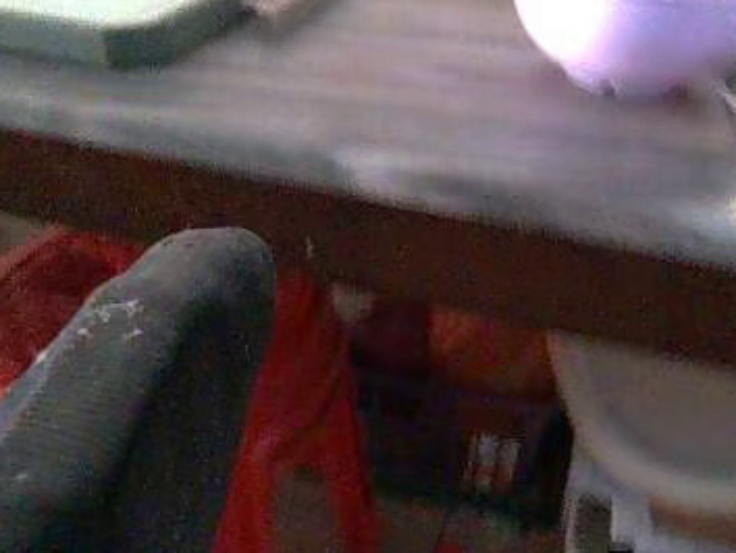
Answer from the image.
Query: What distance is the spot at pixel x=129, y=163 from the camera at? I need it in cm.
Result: about 37 centimetres
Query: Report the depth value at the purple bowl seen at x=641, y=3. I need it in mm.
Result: about 349 millimetres
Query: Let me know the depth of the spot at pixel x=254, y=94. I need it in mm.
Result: about 384 millimetres
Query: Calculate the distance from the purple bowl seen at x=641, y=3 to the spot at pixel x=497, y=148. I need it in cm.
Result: about 9 centimetres
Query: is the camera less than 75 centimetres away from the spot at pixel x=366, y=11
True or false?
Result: true
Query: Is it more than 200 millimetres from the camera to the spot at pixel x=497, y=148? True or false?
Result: true
